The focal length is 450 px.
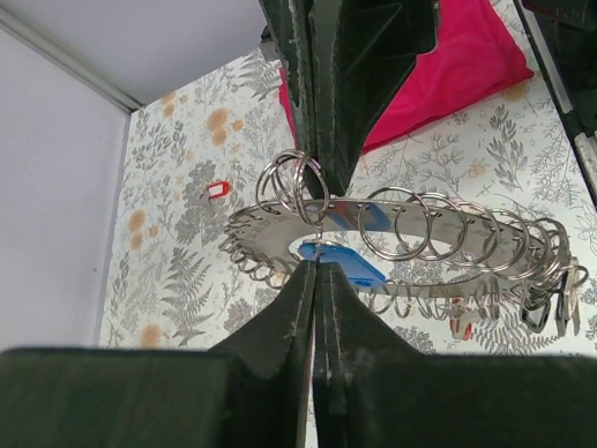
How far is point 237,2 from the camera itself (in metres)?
0.758

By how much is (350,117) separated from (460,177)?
1.277 ft

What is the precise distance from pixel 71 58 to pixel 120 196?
27.3 centimetres

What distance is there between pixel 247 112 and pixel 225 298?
1.002 ft

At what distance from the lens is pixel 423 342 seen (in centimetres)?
45.6

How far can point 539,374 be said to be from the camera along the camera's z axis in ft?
0.103

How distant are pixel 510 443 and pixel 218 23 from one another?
33.91 inches

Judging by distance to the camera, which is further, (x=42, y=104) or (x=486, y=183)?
(x=42, y=104)

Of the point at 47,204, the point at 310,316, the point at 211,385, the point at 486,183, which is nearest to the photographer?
the point at 211,385

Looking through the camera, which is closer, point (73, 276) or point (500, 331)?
point (500, 331)

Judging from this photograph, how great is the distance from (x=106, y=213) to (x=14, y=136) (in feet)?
0.633

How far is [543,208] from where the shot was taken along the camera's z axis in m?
0.438

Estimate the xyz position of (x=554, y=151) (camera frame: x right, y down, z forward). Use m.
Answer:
(0.269, -0.076, 0.452)

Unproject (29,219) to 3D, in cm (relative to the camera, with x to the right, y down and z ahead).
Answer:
(-41.7, -0.6, 71.6)

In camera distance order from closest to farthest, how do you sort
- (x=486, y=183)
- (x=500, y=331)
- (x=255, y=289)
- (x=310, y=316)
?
1. (x=310, y=316)
2. (x=500, y=331)
3. (x=486, y=183)
4. (x=255, y=289)

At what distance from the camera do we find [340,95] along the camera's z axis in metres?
0.137

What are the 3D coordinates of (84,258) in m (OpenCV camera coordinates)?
(-0.362, 0.058, 0.783)

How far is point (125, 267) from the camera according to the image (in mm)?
754

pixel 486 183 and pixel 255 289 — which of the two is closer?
pixel 486 183

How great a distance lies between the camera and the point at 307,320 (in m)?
0.095

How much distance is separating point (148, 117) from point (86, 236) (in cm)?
25.7

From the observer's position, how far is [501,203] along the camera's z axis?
1.519ft

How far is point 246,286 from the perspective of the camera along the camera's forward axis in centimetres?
60.4
